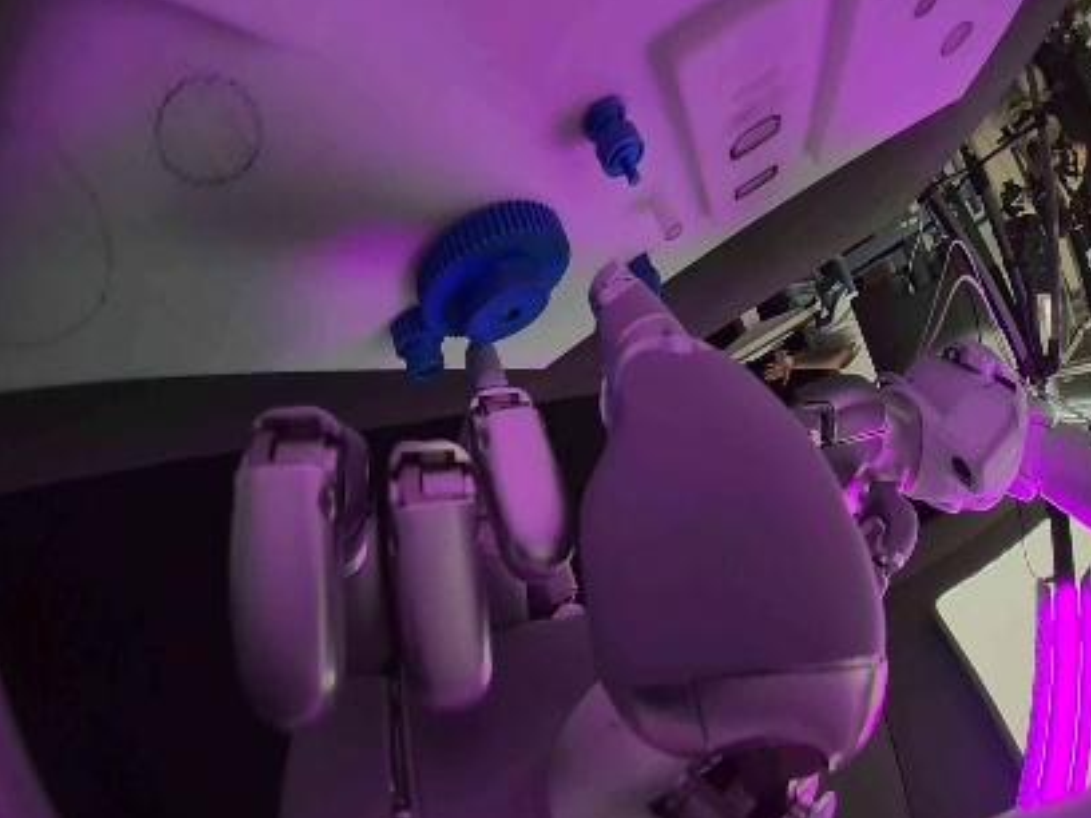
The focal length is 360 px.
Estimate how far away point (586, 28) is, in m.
0.068
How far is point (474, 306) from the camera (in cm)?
12.3
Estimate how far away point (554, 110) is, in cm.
8.9
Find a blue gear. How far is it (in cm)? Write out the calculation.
Pixel: (493, 271)
Opposite edges: (424, 307), (565, 237)
Apparent span = sqrt((565 - 424)^2 + (307 - 237)^2) = 157 px
Real span ≈ 5.6 cm
Distance = focal length * real span / apparent span = 360 * 5.6 / 157 = 12.8 cm
